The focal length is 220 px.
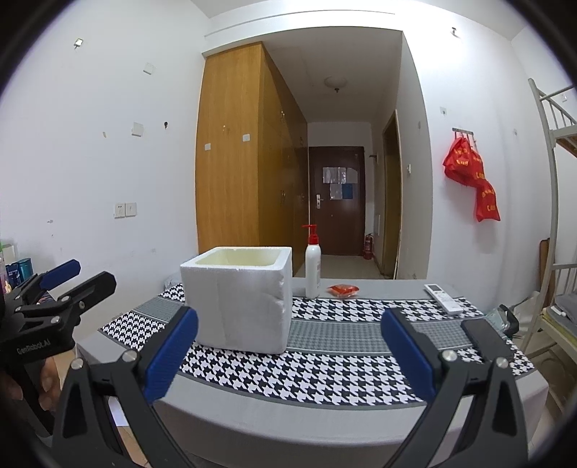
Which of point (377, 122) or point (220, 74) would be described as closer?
point (220, 74)

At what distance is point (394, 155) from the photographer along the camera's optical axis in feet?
8.192

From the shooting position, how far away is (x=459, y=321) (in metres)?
0.384

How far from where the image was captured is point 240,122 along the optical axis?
154.9 centimetres

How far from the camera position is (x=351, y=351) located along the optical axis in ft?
1.164

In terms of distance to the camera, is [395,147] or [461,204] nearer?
[461,204]

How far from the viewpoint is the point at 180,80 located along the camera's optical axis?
1.266 meters

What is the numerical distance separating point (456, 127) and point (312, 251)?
151.9 centimetres

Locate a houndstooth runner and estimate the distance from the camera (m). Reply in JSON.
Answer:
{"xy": [324, 374], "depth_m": 0.300}

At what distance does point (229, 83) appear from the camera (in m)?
1.494

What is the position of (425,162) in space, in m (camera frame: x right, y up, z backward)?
(0.998, 0.602, -1.314)

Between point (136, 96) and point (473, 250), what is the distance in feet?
8.419

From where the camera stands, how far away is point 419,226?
60.27 inches

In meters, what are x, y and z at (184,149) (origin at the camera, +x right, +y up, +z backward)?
(-0.846, 0.777, -1.535)

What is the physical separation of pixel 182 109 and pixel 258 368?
6.186ft

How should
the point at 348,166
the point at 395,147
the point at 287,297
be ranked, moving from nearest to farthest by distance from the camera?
the point at 287,297
the point at 395,147
the point at 348,166

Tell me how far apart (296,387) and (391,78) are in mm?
2737

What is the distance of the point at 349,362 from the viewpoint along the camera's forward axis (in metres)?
0.326
